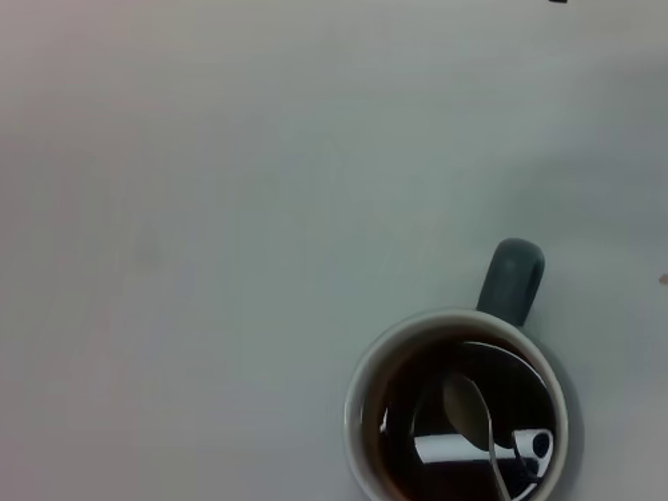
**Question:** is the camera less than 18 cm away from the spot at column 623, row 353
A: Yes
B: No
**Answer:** B

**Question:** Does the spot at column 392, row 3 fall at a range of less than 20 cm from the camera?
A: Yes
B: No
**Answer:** B

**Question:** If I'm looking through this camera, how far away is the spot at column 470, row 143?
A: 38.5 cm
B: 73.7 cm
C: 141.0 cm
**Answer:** A

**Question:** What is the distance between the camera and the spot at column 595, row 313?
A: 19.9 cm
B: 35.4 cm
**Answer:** B

